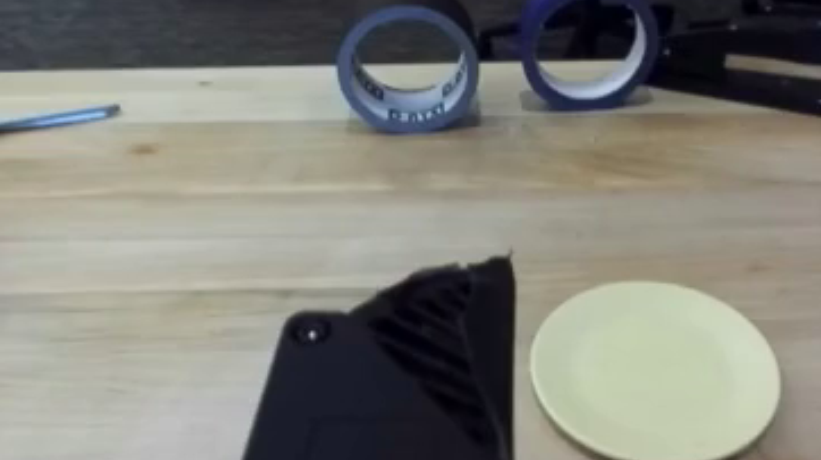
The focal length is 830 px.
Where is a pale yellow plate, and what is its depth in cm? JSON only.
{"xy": [658, 375], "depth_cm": 38.8}
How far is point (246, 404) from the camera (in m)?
0.383
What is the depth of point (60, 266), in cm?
46.6
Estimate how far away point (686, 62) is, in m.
0.612
